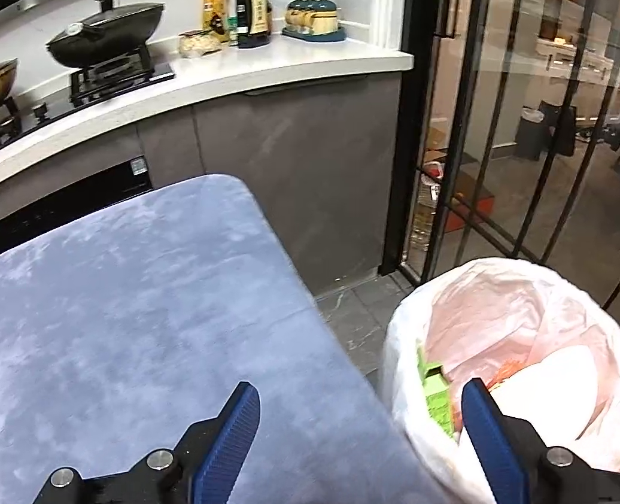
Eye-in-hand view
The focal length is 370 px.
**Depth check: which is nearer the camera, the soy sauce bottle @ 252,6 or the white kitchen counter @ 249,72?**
white kitchen counter

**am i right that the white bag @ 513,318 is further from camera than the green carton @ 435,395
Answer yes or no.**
Yes

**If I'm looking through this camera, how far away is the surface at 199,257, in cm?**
36.0

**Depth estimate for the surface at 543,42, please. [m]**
0.501

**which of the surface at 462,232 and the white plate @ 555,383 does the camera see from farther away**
surface at 462,232

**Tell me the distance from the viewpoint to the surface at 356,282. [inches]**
50.5

